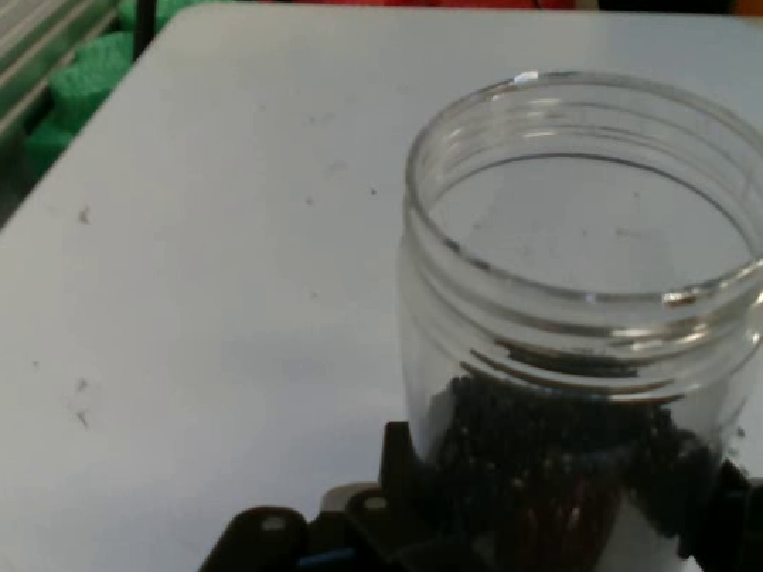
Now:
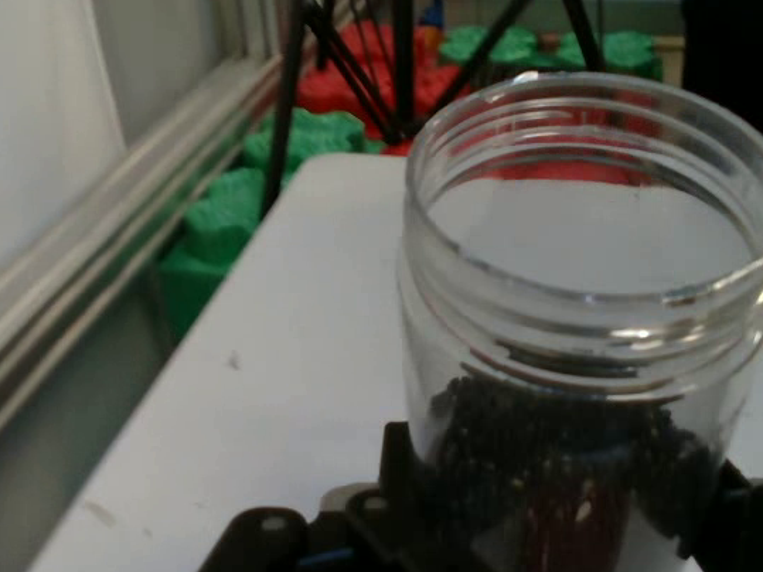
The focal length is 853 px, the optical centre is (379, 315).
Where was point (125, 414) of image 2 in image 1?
hidden
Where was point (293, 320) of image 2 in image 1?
[157, 172]
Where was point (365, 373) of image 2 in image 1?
[235, 221]
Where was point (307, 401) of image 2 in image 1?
[168, 252]
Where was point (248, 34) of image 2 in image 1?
out of view
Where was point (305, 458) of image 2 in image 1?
[162, 308]
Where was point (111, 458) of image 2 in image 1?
out of view
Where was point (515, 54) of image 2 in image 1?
out of view
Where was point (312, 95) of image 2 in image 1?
out of view
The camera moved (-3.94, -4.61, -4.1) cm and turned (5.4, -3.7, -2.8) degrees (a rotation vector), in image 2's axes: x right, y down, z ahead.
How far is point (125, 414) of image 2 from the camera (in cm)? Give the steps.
In image 1: hidden, so can't triangulate
Estimated depth ~ 93.3 cm
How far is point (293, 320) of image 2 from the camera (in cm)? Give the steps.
In image 1: (157, 172)
Lens distortion: small
Without the rotation = (157, 172) rotated by (-5.4, 3.7, 2.8) degrees = (222, 246)
Parallax in y = 246 - 320 = -74 px
Pixels from centre = 246 - 315 = -69 px
Depth = (focal length * move down - pixels from centre * move ahead) / parallax = (853 * (-4.61) - (-69) * (-4.1)) / (-74) = (-3932.33 - 282.9) / (-74) = -4215.23 / (-74) = 57.0 cm
